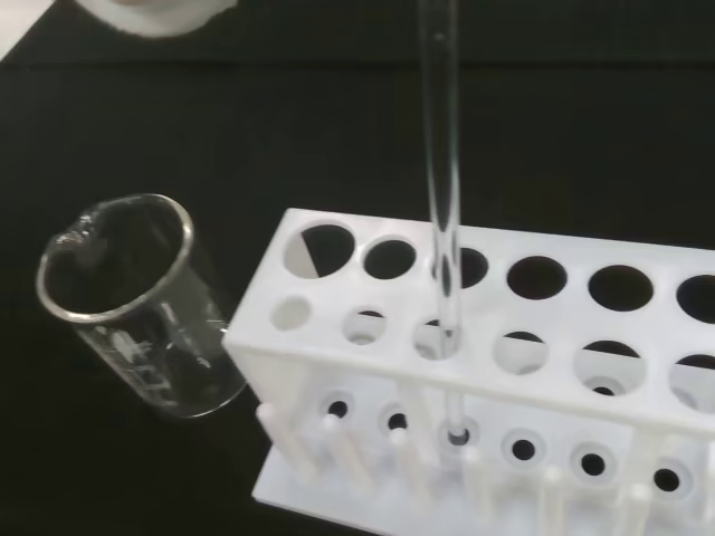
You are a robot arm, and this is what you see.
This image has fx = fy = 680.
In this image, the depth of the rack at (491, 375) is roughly 23 cm.
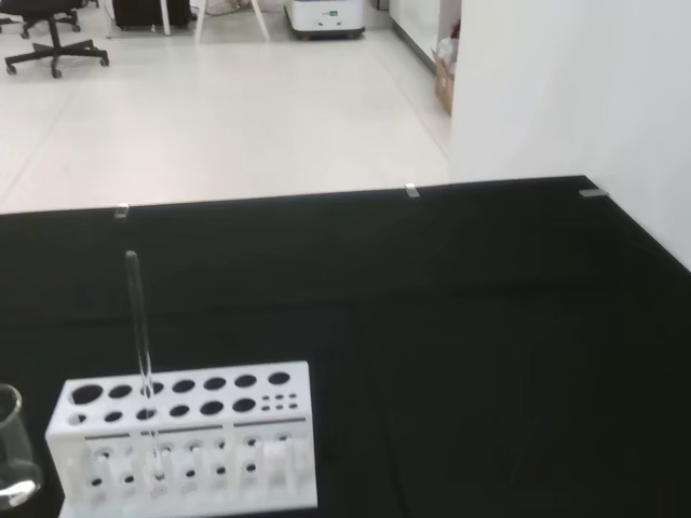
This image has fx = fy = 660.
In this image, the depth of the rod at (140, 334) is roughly 56 cm.
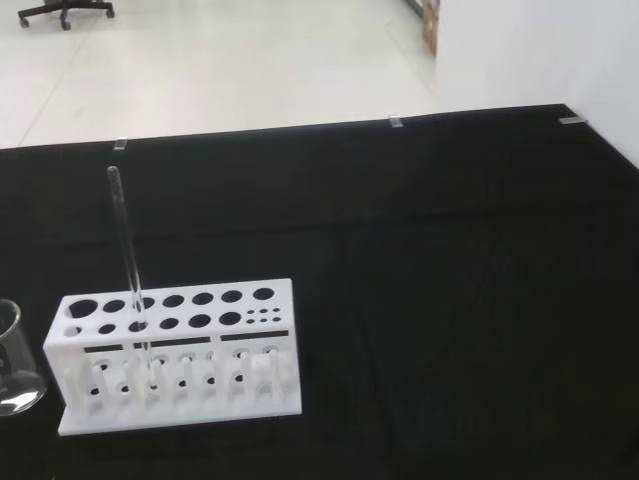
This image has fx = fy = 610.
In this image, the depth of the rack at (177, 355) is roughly 64 cm.
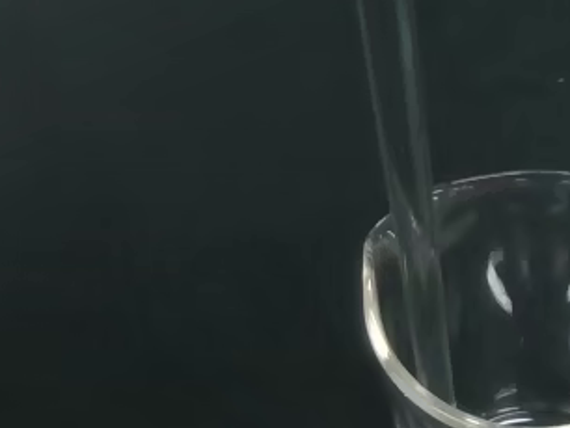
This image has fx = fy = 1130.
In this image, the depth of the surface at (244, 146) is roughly 43 cm.
